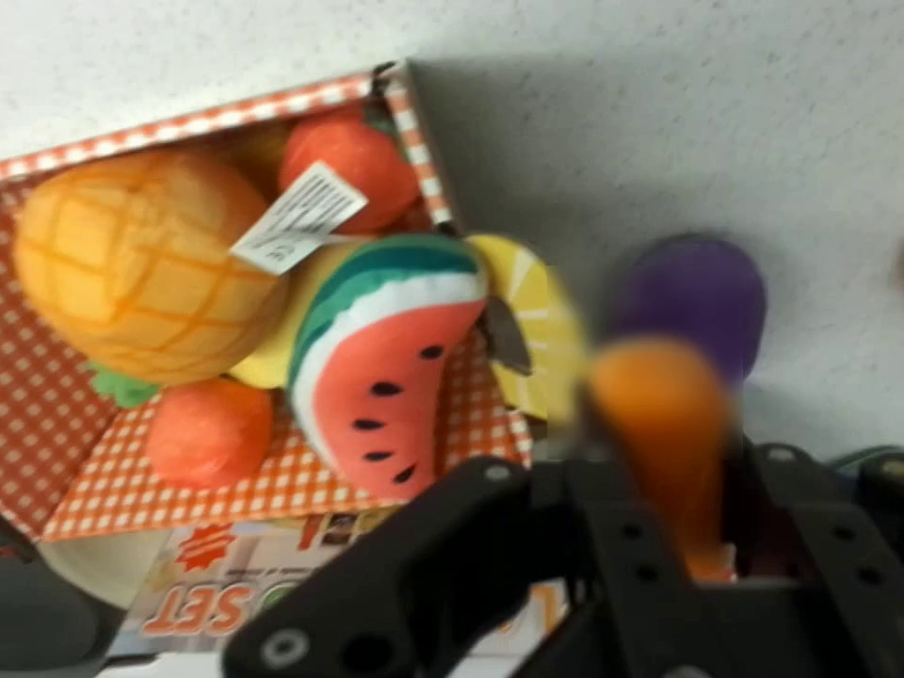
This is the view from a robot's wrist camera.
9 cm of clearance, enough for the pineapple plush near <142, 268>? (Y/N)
Y
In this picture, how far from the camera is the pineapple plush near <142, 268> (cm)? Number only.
20.7
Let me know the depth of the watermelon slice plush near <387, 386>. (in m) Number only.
0.223
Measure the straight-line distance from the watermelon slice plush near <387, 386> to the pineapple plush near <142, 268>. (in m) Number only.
0.081
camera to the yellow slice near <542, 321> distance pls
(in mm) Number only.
217
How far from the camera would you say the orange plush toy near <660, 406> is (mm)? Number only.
144
